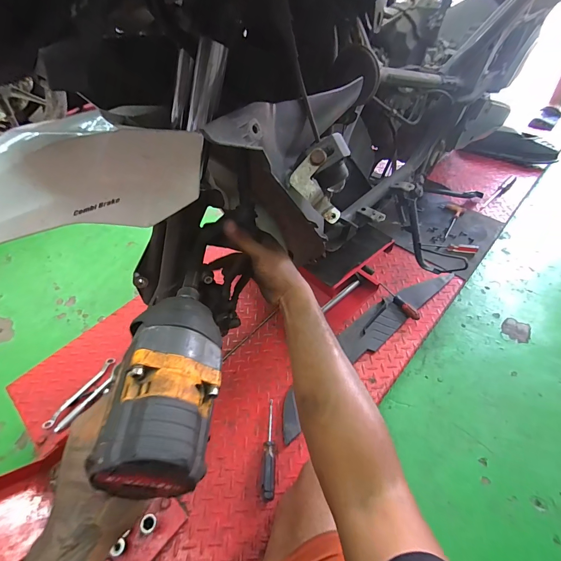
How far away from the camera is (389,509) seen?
0.277 meters

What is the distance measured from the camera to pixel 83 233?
1.298 m

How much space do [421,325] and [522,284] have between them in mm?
533

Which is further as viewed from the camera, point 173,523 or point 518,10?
point 518,10

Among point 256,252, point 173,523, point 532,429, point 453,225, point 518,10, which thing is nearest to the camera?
point 256,252

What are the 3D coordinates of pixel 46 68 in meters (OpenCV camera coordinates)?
(-0.139, -0.126, 0.190)

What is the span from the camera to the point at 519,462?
30.66 inches

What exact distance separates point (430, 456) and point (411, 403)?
0.415 ft

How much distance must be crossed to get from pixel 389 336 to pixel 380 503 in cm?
58.2

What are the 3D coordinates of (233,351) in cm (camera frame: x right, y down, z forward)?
(-12.1, 18.5, 82.7)

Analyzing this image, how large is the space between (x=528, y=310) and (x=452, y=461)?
1.862ft

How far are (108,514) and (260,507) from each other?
1.555 feet

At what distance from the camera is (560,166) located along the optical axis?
1.622 meters

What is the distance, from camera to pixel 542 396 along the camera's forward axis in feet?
2.829

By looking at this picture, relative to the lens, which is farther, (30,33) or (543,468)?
(543,468)

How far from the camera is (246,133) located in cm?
25.1

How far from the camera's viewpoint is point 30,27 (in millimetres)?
183

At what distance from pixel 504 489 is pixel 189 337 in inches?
34.38

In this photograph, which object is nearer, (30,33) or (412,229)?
(30,33)

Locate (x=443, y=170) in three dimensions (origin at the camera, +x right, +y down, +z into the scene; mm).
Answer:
(682, -458, 1336)

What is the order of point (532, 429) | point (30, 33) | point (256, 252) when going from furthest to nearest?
point (532, 429)
point (256, 252)
point (30, 33)

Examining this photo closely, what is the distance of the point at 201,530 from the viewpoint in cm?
59.6

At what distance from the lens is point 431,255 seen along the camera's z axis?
1039mm
